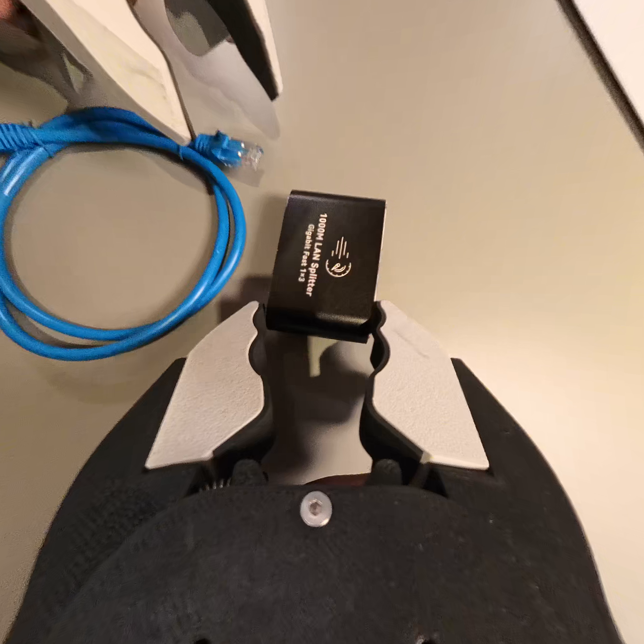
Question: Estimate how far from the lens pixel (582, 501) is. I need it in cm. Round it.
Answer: 15 cm

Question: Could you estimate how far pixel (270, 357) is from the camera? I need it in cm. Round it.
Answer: 15 cm

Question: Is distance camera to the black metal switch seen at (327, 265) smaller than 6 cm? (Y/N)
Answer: N

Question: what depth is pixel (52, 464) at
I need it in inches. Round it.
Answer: 5 in

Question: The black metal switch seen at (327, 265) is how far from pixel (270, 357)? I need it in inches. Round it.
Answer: 2 in

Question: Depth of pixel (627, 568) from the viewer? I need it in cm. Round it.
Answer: 15 cm

